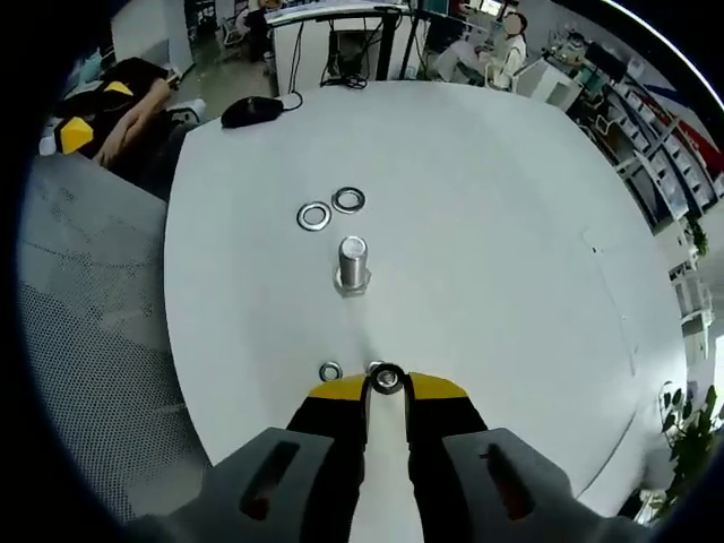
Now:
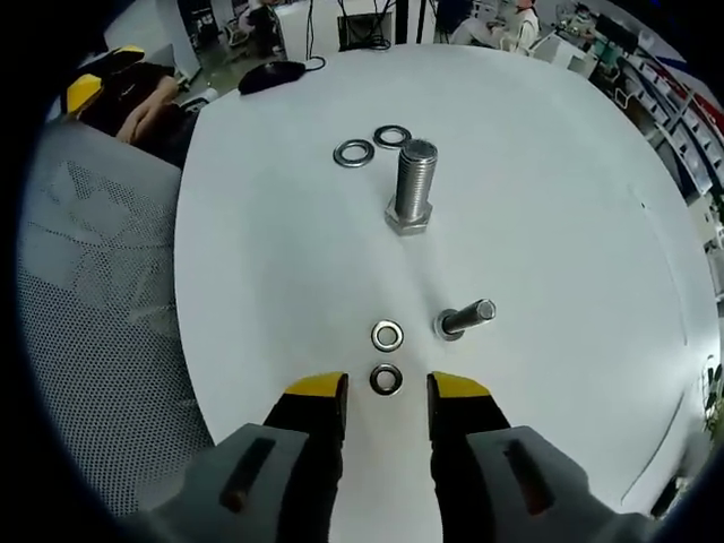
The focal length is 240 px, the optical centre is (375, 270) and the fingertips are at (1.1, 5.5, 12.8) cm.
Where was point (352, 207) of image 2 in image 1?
[308, 269]
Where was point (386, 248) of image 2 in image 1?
[332, 306]
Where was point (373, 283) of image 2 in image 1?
[322, 333]
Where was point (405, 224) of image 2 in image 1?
[348, 290]
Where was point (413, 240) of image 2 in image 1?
[355, 301]
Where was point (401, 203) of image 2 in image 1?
[344, 274]
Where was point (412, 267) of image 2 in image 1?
[352, 323]
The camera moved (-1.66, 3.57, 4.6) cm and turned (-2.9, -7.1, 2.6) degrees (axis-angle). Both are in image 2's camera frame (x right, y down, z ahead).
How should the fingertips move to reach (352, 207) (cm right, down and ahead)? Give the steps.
Same point in image 1: (308, 269)
Lens distortion: small
With the camera's turn undone = (308, 269) rotated by (2.9, 7.1, -2.6) degrees = (339, 259)
Shift in y = 259 − 207 = 52 px
Pixels from centre = 259 − 270 = -11 px
Depth = (focal length × move down − pixels from centre × move ahead) ÷ shift = (240 × 3.57 − (-11) × 4.6) ÷ 52 = (856.8 − (-50.6)) ÷ 52 = 907.4 ÷ 52 = 17.4 cm
Right of the camera ≈ -1.8 cm
Down from the camera ≈ -4.7 cm
Offset = (right, down, depth) − fingertips = (-1.8, -4.7, 17.4) − (1.1, 5.5, 12.8) = (-2.9, -10.2, 4.6) cm
Between the fingers? no
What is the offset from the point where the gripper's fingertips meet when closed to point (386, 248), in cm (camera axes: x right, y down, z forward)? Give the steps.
Same point in image 1: (332, 306)
Lens distortion: small
With the camera's turn undone = (332, 306) rotated by (2.9, 7.1, -2.6) degrees = (364, 294)
Shift in y = 294 − 248 = 46 px
Pixels from centre = 294 − 270 = 24 px
Depth = (focal length × move down − pixels from centre × move ahead) ÷ shift = (240 × 3.57 − 24 × 4.6) ÷ 46 = (856.8 − 110.4) ÷ 46 = 746.4 ÷ 46 = 16.2 cm
Right of the camera = (x − centre x) × depth ÷ focal length = (386 − 375) × 16.2 ÷ 240 = 0.7 cm
Down from the camera = (y − centre y) × depth ÷ focal length = (248 − 270) × 16.2 ÷ 240 = -1.5 cm
Offset = (right, down, depth) − fingertips = (0.7, -1.5, 16.2) − (1.1, 5.5, 12.8) = (-0.4, -7.0, 3.4) cm
Between the fingers? no
